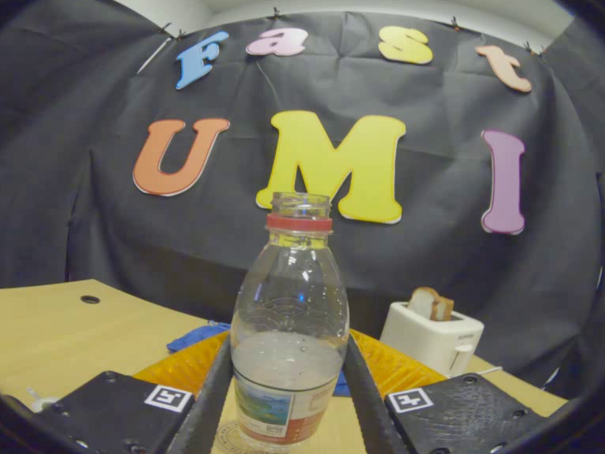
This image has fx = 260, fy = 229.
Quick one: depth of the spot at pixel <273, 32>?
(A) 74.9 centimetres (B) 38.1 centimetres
A
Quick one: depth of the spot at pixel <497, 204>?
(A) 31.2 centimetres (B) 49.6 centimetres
B
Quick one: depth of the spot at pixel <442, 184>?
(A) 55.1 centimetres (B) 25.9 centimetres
A
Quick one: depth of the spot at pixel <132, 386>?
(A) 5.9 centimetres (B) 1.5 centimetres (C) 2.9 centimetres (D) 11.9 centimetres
A
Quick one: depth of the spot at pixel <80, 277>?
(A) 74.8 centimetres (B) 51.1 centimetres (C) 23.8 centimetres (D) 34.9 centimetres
A
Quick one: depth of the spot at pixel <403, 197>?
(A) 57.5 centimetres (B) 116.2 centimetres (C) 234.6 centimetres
A
